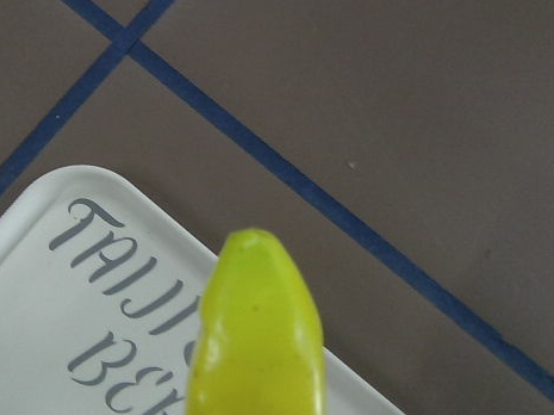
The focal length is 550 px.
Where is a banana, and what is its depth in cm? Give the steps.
Pixel: (256, 376)
Opposite edges: (194, 348), (322, 348)
Size in the image = 322 - 194 = 128 px
True size: about 3.0 cm
Depth = focal length * true size / size in the image = 550 * 3.0 / 128 = 12.9 cm
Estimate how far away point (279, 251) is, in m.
0.144
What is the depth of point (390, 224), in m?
0.274
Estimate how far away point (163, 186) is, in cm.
27.3
